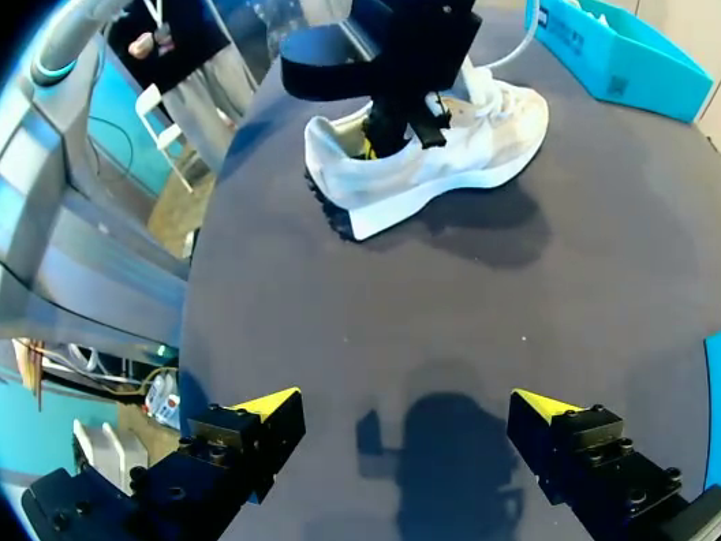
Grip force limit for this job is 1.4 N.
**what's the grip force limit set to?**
1.4 N

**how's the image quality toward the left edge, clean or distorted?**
It's distorted, with things bent by the wide-angle lens and a dark corner.

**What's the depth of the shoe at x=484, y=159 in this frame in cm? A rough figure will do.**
About 24 centimetres.

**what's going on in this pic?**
A black gripper is holding a white sneaker over a dark grey tabletop, with another pair of black and yellow jaws open in the foreground and blue boxes at the right.

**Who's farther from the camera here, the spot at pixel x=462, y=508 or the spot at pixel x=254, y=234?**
Looks like the spot at pixel x=254, y=234.

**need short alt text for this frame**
Robot gripper handling a white sneaker

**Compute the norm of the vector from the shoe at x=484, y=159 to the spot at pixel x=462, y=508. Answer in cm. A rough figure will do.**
I get 32 centimetres.

